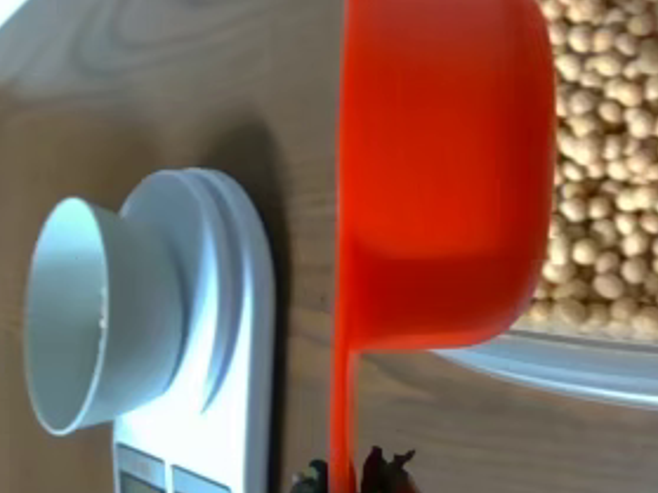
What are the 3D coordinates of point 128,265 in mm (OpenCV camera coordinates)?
(-93, 9, 356)

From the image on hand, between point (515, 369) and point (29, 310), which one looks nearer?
point (515, 369)

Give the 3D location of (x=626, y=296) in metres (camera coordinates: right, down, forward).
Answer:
(0.071, 0.012, 0.182)

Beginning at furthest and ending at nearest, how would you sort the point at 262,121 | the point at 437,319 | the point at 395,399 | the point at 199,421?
the point at 262,121 > the point at 199,421 > the point at 395,399 > the point at 437,319

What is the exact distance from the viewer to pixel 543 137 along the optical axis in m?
0.097

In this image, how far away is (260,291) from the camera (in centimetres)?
36.8

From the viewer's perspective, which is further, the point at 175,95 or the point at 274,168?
the point at 175,95

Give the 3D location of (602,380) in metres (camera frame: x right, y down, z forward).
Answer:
(0.060, 0.029, 0.166)

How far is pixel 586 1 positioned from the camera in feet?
0.647

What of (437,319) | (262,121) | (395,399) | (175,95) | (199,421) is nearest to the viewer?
(437,319)

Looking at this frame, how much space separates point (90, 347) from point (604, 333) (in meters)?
0.326

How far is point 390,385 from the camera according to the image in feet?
1.034

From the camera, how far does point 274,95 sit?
1.330 ft

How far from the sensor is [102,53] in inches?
24.08

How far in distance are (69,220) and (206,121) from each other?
10.6 cm

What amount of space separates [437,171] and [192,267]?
0.296 meters

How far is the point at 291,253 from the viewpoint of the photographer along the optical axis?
1.246 feet

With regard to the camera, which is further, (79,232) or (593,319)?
(79,232)

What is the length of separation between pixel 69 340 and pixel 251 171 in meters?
0.143

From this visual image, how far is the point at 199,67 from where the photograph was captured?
0.478 meters

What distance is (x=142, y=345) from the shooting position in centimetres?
35.5

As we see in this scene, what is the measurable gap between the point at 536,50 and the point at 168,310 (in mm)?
293

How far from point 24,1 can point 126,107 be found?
333mm
